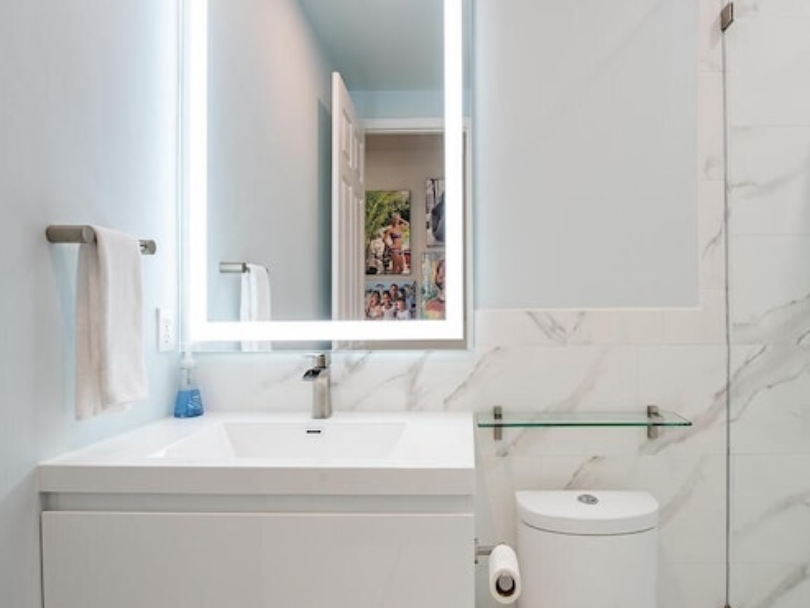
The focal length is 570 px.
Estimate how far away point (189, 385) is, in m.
1.453
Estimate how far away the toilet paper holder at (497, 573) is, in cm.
110.2
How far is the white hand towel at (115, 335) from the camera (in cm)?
105.8
